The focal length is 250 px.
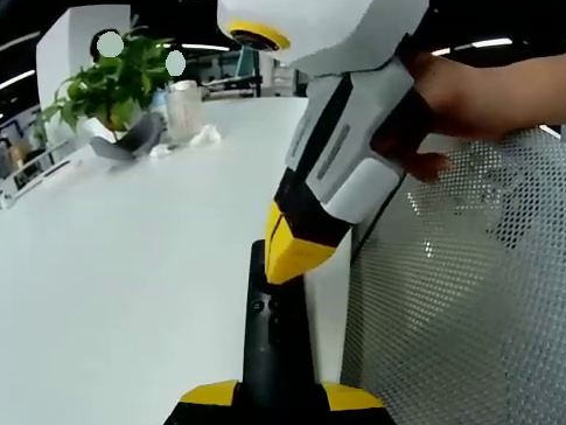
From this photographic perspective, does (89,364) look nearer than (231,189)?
Yes

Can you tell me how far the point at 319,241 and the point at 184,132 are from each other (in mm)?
496

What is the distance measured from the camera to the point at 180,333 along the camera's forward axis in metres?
0.135

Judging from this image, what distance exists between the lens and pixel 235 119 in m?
0.716

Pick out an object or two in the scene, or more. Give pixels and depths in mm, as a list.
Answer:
- white cup (183, 111): 476 mm
- slim black remote (277, 350): 113 mm
- potted plant (113, 82): 395 mm
- white table (107, 285): 169 mm

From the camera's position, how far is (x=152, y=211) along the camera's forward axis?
0.266 meters

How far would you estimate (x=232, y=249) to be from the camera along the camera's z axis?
205mm

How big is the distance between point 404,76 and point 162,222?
0.825 feet

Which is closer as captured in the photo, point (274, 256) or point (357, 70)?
point (357, 70)

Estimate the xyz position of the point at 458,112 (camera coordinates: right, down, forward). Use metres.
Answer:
(0.080, -0.052, 0.088)

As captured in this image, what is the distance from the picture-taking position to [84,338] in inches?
4.81

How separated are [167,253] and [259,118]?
23.91 inches

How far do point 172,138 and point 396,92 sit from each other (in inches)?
21.43

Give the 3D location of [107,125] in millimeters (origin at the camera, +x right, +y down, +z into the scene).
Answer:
(-398, -225, 444)

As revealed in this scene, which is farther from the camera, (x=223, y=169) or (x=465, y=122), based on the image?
(x=223, y=169)

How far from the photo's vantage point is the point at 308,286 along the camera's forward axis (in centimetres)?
16.9

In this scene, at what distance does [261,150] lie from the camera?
0.432m

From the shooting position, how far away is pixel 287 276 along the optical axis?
5.34 inches
